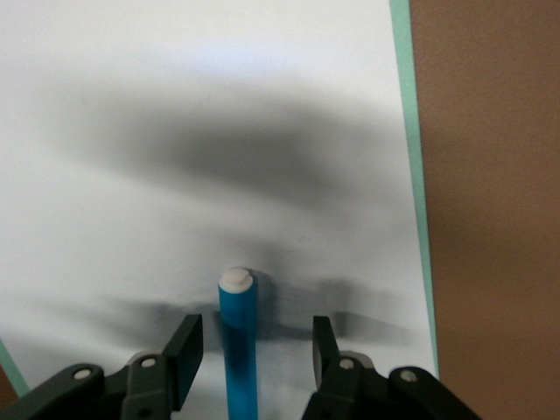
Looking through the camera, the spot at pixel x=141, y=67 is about 5.3 in away.
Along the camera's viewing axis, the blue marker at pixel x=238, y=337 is 6.1 in out.
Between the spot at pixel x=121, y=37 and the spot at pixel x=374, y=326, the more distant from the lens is the spot at pixel x=374, y=326.
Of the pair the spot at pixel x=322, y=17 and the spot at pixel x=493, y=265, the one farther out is the spot at pixel x=493, y=265.
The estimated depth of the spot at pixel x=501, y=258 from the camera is 6.4 in.
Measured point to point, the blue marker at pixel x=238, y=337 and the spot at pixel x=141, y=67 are 4.8 in apart.
